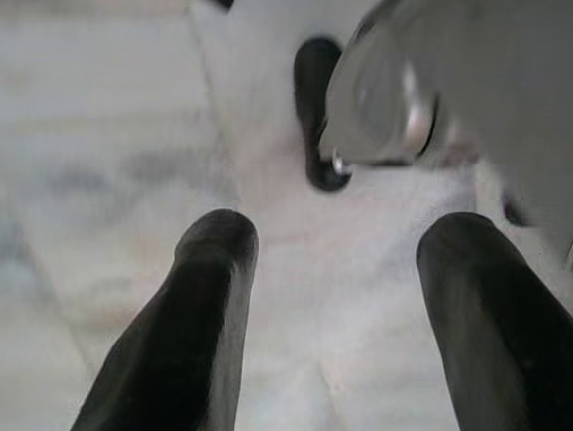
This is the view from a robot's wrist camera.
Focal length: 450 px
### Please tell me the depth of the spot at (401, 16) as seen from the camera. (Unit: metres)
Roughly 0.219m

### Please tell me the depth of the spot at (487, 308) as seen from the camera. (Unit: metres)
Roughly 0.070m

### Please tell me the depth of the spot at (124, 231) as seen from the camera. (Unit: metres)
Roughly 0.580m

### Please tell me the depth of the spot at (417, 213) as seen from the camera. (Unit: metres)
Roughly 0.585m

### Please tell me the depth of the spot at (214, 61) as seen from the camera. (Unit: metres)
Roughly 0.533m

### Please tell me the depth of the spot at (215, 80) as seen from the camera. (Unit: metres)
Roughly 0.539m

